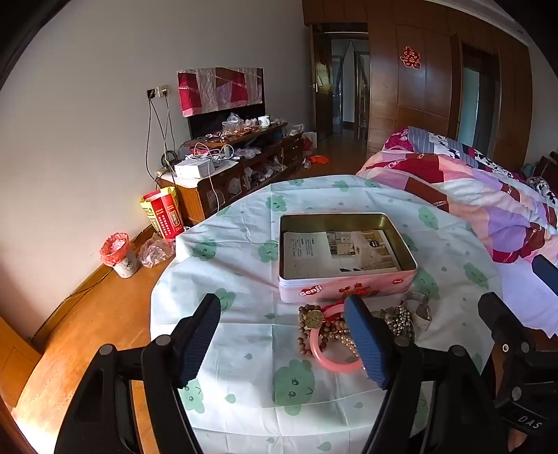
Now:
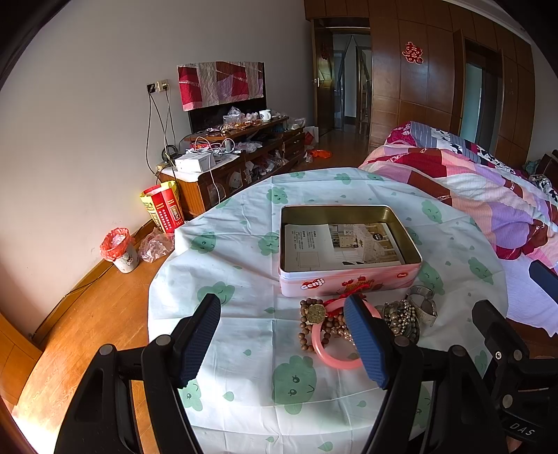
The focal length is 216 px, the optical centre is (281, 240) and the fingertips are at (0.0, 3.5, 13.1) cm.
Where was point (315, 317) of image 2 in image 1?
[313, 323]
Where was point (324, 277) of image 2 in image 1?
[322, 283]
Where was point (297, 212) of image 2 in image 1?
[296, 220]
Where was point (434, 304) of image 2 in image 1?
[428, 309]
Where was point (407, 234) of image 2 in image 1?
[403, 242]
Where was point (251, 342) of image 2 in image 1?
[252, 346]
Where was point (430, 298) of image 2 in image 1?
[425, 303]
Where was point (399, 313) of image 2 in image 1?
[394, 318]
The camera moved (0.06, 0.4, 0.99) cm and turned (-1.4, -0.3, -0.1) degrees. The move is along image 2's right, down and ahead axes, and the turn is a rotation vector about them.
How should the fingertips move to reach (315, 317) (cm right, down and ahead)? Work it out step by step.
Match in image 1: (313, 323)
Lens distortion: small
Without the rotation = (313, 323) rotated by (1.4, 0.3, 0.1) degrees = (314, 317)
Shift in x = 314 - 315 = -1 px, too small to triangulate
Depth by eye ~ 21.5 cm
Right of the camera ~ 3.6 cm
Down from the camera ~ 8.1 cm
Offset = (right, down, depth) - fingertips = (3.6, 8.1, 21.5) - (0.0, 3.5, 13.1) = (3.6, 4.6, 8.4) cm
Between the fingers? no
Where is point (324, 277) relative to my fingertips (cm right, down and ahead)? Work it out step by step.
Match in image 1: (322, 283)
Lens distortion: small
Without the rotation = (322, 283) rotated by (1.4, 0.3, 0.1) degrees = (323, 278)
Shift in x = 323 - 324 = -1 px, too small to triangulate
Depth by eye ~ 25.0 cm
Right of the camera ~ 5.2 cm
Down from the camera ~ 4.3 cm
Offset = (right, down, depth) - fingertips = (5.2, 4.3, 25.0) - (0.0, 3.5, 13.1) = (5.2, 0.8, 11.9) cm
Between the fingers? no
